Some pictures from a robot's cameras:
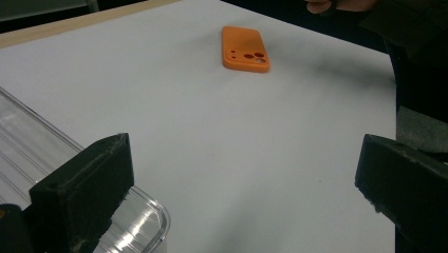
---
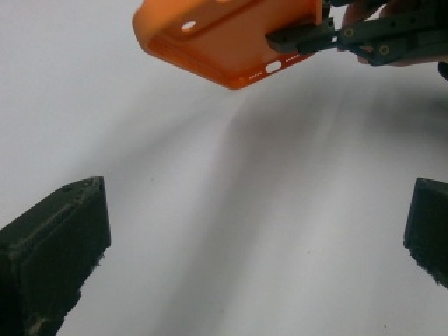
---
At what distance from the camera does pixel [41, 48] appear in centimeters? Approx. 28.8 centimeters
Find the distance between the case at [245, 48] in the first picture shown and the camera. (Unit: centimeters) Approx. 38.8 centimeters
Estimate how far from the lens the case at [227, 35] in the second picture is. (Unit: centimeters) Approx. 16.7 centimeters
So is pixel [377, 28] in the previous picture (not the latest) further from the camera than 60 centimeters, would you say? No
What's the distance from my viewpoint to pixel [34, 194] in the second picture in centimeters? Approx. 21.5 centimeters
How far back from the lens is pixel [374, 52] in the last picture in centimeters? Approx. 17.1 centimeters
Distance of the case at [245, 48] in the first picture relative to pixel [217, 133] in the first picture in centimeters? Approx. 19.8 centimeters
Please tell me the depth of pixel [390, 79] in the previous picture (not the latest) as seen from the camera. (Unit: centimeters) Approx. 41.1 centimeters
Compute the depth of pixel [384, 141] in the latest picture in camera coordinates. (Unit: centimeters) Approx. 28.0 centimeters
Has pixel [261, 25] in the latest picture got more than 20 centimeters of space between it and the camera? No
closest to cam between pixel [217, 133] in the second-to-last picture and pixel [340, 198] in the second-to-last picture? Pixel [340, 198] in the second-to-last picture
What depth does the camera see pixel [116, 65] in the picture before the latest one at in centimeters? Approx. 32.0 centimeters
